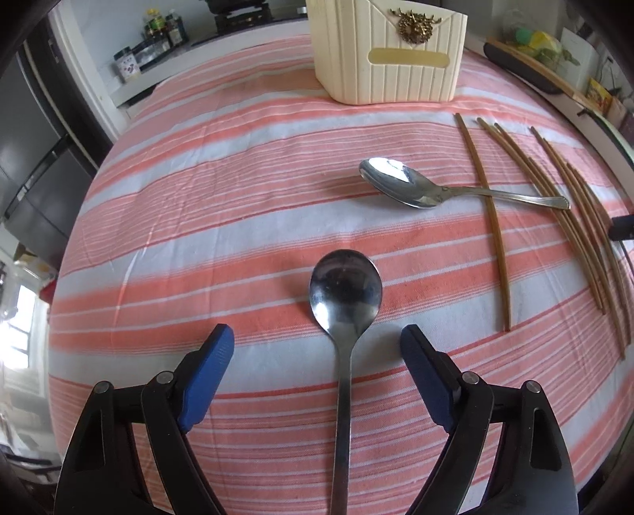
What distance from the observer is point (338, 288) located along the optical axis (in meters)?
0.116

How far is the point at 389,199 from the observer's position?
0.154 m

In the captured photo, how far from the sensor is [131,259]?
153 mm

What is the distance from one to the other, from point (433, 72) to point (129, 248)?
342 millimetres

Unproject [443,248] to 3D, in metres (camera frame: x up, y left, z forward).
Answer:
(0.008, -0.078, 0.134)

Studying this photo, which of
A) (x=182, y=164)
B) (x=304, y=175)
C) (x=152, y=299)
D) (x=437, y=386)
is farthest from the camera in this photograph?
(x=182, y=164)

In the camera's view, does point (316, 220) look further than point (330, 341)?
Yes

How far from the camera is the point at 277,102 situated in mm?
228

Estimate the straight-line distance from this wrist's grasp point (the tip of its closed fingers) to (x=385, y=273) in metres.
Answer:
0.049

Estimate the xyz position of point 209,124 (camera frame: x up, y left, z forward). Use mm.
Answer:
(155, 118, 225)

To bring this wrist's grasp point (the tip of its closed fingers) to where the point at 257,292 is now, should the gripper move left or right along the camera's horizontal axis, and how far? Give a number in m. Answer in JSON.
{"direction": "left", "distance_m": 0.032}

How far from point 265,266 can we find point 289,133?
0.431ft

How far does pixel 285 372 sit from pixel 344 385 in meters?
0.030

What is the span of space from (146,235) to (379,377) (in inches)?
7.55

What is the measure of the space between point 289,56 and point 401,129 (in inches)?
12.76

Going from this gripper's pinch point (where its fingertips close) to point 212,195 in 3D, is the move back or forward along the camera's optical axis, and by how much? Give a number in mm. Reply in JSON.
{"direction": "forward", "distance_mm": 40}

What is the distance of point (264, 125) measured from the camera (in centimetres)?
20.8

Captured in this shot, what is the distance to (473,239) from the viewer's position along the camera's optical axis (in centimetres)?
13.4

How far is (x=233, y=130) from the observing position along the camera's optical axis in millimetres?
211

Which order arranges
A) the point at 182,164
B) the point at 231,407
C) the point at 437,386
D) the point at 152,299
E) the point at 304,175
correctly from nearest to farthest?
the point at 437,386 < the point at 231,407 < the point at 152,299 < the point at 304,175 < the point at 182,164

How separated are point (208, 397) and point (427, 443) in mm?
104

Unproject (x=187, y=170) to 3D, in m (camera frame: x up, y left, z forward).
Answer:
(0.084, 0.116, 0.191)

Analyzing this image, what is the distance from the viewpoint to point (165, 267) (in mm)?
147

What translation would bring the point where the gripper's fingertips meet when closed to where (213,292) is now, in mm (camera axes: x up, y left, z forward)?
(17, 60, 5)

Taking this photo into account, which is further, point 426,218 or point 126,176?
point 126,176

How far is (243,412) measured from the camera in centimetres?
10.3

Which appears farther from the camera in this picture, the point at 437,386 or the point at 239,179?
the point at 239,179
